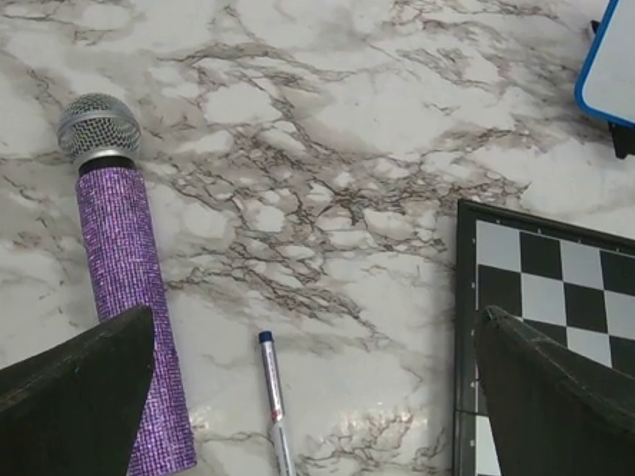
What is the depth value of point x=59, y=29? approx. 0.429 meters
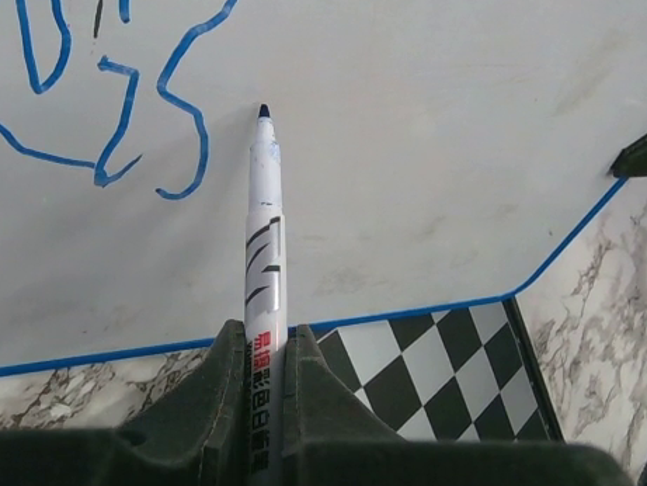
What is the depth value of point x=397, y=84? approx. 0.178 meters
